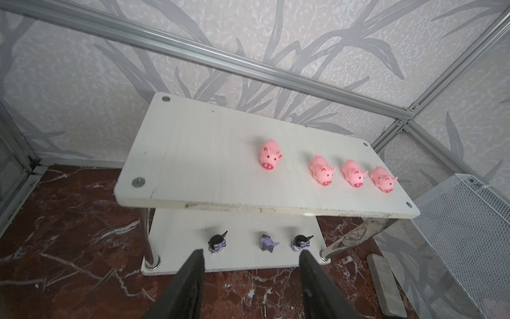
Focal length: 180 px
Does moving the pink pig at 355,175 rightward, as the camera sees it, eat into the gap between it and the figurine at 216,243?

no

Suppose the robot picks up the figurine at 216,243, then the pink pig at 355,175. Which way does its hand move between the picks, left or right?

right

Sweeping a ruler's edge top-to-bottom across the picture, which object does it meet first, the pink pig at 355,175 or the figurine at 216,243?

the pink pig

